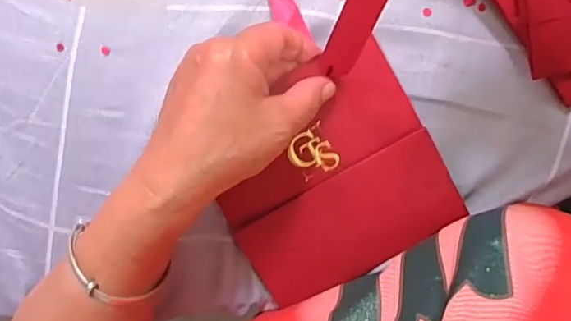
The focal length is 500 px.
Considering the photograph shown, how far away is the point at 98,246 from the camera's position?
266 mm

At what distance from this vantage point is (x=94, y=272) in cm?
26.5

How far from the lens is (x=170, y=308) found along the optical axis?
328mm

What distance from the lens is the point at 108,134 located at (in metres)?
0.330

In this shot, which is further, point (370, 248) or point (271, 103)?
point (370, 248)

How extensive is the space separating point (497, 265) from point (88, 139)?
26.1cm

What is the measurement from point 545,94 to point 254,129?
0.203m

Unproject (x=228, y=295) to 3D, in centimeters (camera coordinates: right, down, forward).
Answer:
(-3.8, 9.0, 33.1)

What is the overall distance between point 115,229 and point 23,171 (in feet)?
0.377

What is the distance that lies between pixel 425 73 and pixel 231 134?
0.485ft

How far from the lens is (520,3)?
305 mm

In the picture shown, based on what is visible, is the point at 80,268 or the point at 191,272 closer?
the point at 80,268

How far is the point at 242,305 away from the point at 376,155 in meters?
0.135

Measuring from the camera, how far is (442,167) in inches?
12.29

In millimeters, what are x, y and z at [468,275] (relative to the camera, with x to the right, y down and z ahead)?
(95, 60, 257)

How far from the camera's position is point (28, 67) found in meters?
0.327

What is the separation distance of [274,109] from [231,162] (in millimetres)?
37

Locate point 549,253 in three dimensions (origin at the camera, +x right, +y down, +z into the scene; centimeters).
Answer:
(13.6, 4.8, 25.7)

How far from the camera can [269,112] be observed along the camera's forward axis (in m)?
0.261

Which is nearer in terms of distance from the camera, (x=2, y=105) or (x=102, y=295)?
(x=102, y=295)

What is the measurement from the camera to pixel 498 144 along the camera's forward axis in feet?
1.052
